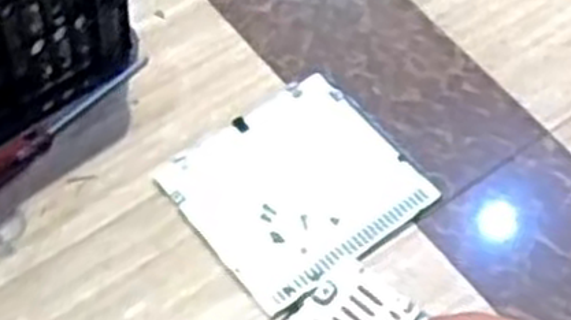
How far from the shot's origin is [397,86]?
2.902 ft

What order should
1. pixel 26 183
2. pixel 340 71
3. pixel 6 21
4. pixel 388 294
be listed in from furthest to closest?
pixel 340 71
pixel 26 183
pixel 6 21
pixel 388 294

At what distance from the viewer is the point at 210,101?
86.2 centimetres

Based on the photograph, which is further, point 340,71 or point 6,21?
point 340,71

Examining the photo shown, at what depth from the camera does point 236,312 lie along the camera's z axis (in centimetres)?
76.5

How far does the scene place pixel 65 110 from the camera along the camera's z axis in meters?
0.84

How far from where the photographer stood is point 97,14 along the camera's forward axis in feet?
2.62

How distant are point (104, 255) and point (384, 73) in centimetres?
29.6

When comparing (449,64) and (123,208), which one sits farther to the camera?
(449,64)

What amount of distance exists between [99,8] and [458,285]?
358 mm

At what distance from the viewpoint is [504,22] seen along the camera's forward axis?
0.93 meters

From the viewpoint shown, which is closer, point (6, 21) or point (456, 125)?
point (6, 21)

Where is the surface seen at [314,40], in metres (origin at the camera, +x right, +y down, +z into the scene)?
(0.026, -0.107, 0.906)

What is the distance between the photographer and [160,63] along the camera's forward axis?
2.886ft

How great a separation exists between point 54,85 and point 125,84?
2.47 inches

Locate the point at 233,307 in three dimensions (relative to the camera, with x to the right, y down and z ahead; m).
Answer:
(-0.040, 0.113, 0.768)

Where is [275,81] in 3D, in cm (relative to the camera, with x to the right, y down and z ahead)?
(-0.9, -6.9, 87.9)

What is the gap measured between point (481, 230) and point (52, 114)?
14.42 inches

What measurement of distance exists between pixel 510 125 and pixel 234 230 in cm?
25.8

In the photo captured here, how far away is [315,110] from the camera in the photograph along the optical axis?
0.87 m

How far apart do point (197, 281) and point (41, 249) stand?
0.416 ft

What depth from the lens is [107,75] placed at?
2.812ft

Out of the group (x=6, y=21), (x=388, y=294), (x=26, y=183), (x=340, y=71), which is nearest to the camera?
(x=388, y=294)
